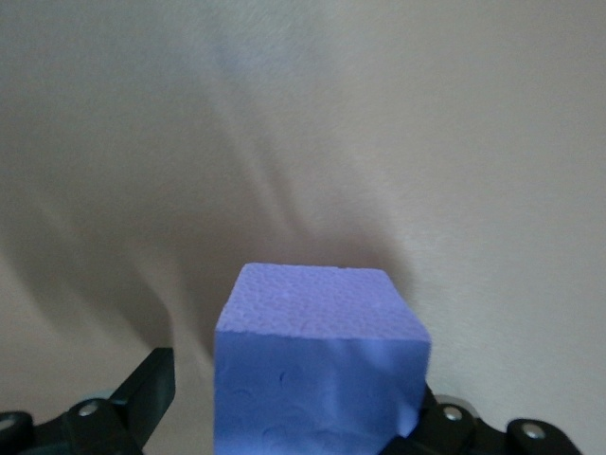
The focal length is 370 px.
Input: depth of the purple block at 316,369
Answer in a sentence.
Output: The range from the camera to the purple block at 316,369 is 97mm.
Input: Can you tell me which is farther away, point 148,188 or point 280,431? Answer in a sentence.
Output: Checking point 148,188 against point 280,431, the farther from the camera turns out to be point 148,188.
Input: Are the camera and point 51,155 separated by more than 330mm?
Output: No.
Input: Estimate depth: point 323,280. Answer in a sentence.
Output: The estimated depth of point 323,280 from the camera is 129mm.
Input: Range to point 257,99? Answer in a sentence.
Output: From the look of it, point 257,99 is 139mm from the camera.
